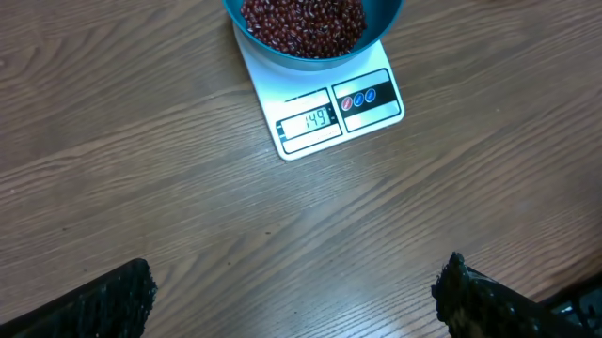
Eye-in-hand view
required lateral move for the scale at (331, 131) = right
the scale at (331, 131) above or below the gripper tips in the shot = above
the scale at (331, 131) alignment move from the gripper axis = right: 1.3 inches, down: 1.5 inches
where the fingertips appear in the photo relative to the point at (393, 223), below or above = below
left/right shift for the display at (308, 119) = right: 0.3 inches
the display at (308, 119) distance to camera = 13.3 inches
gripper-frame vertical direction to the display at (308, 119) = down
